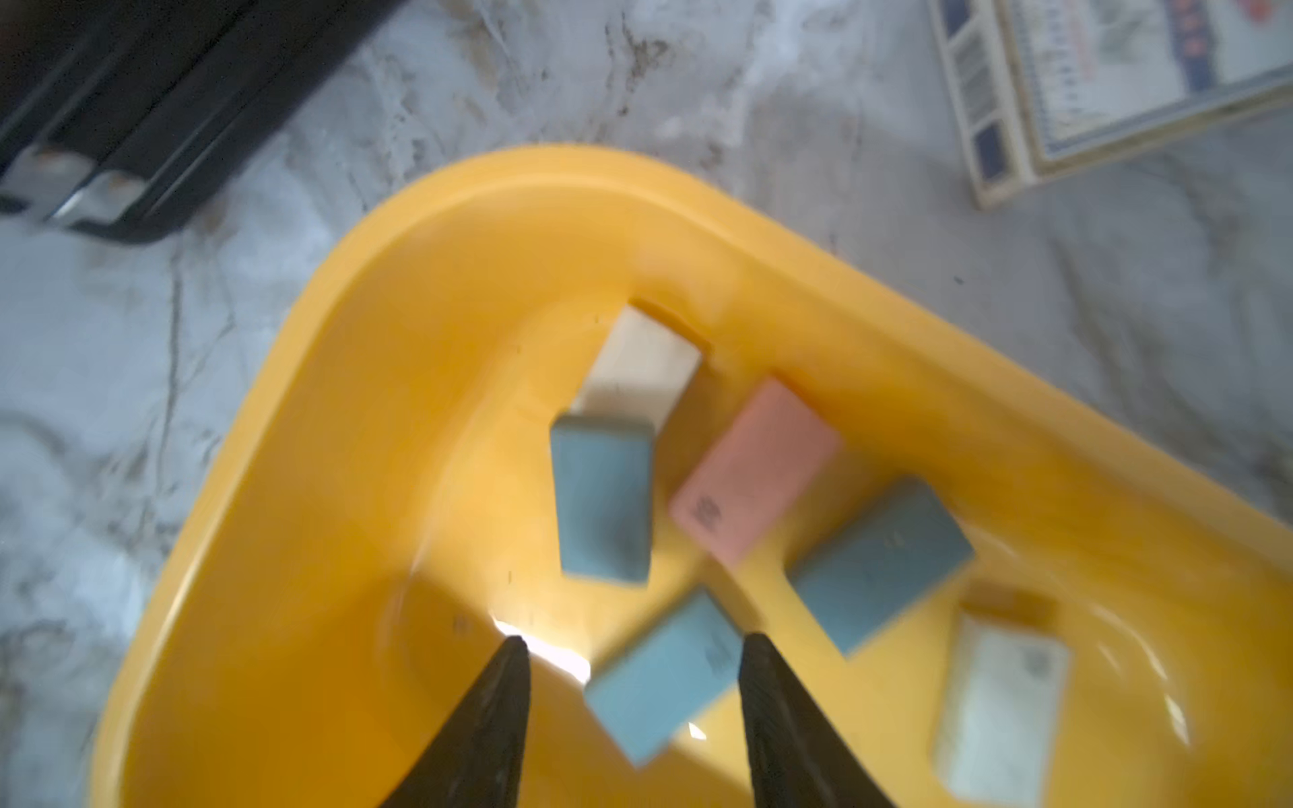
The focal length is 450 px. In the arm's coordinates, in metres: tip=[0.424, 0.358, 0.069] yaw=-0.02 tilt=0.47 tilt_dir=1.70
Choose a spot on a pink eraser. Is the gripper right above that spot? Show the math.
Pink eraser: pixel (757, 476)
Going straight down, the gripper lands at: (649, 588)
Gap right in the picture ≈ 0.028 m
Gap up in the picture ≈ 0.033 m
Picture right, in the arm's axes = (cos(yaw), sin(yaw)) = (cos(-0.02), sin(-0.02)) = (1.000, -0.020)
Picture up, in the arm's axes = (-sin(yaw), cos(yaw)) = (0.020, 1.000)
Move = gap right * picture right + gap up * picture up = 0.028 * (1.000, -0.020) + 0.033 * (0.020, 1.000) = (0.029, 0.032) m
Target = tip + move = (0.424, 0.358) + (0.029, 0.032) = (0.453, 0.390) m
Length of the move = sqrt(0.029^2 + 0.032^2) = 0.043 m
Lined up (within 0.02 m)? 0.043 >= 0.02, so no
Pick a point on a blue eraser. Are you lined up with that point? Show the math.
Blue eraser: pixel (665, 682)
Going straight down, the gripper lands at: (649, 588)
Gap right in the picture ≈ 0.005 m
Gap up in the picture ≈ -0.020 m
Picture right, in the arm's axes = (cos(yaw), sin(yaw)) = (cos(-0.02), sin(-0.02)) = (1.000, -0.020)
Picture up, in the arm's axes = (-sin(yaw), cos(yaw)) = (0.020, 1.000)
Move = gap right * picture right + gap up * picture up = 0.005 * (1.000, -0.020) + (-0.020) * (0.020, 1.000) = (0.005, -0.020) m
Target = tip + move = (0.424, 0.358) + (0.005, -0.020) = (0.429, 0.338) m
Length of the move = sqrt(0.005^2 + (-0.020)^2) = 0.021 m
Lined up (within 0.02 m)? 0.021 >= 0.02, so no
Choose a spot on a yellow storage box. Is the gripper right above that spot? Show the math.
Yellow storage box: pixel (314, 419)
Going straight down, the gripper lands at: (649, 588)
Gap right in the picture ≈ -0.056 m
Gap up in the picture ≈ 0.047 m
Picture right, in the arm's axes = (cos(yaw), sin(yaw)) = (cos(-0.02), sin(-0.02)) = (1.000, -0.020)
Picture up, in the arm's axes = (-sin(yaw), cos(yaw)) = (0.020, 1.000)
Move = gap right * picture right + gap up * picture up = -0.056 * (1.000, -0.020) + 0.047 * (0.020, 1.000) = (-0.055, 0.048) m
Target = tip + move = (0.424, 0.358) + (-0.055, 0.048) = (0.369, 0.406) m
Length of the move = sqrt((-0.055)^2 + 0.048^2) = 0.073 m
Lined up (within 0.02 m)? 0.073 >= 0.02, so no
